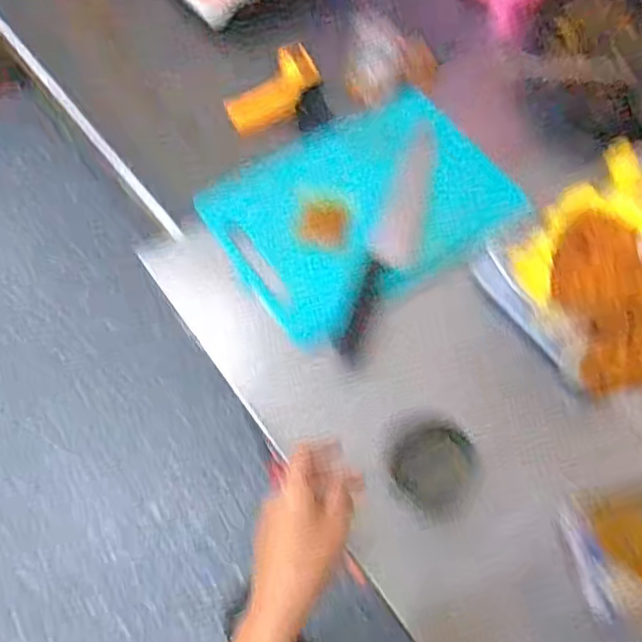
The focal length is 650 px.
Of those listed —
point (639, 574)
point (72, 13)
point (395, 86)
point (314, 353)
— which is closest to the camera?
point (639, 574)

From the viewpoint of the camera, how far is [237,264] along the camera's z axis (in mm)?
755

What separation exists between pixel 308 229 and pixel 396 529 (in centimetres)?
34.9

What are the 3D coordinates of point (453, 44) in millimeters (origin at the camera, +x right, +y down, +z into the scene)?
(209, -430, 1036)

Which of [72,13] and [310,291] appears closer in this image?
[310,291]

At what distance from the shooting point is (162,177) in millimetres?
1160

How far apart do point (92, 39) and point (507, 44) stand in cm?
64.5

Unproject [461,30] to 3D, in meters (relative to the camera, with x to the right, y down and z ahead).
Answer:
(0.216, -0.443, 1.014)

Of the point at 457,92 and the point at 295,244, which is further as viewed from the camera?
the point at 457,92

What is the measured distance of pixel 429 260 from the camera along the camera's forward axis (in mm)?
726

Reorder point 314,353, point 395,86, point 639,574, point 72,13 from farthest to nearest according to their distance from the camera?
point 72,13, point 395,86, point 314,353, point 639,574

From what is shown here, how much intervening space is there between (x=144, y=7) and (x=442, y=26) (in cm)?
46.9

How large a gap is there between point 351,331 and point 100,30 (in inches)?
27.75

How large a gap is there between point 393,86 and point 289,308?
1.147 feet

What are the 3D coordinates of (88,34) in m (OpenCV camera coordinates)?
(-0.364, -0.448, 1.079)

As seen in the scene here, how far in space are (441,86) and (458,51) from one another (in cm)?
6.3

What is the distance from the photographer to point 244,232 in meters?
0.76

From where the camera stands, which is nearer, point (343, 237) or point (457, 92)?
point (343, 237)

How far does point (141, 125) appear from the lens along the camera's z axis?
1138 millimetres

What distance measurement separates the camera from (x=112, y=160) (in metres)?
0.86

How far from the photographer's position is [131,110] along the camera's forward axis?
3.709 feet

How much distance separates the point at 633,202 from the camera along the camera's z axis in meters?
0.71

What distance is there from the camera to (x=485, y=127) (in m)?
1.06
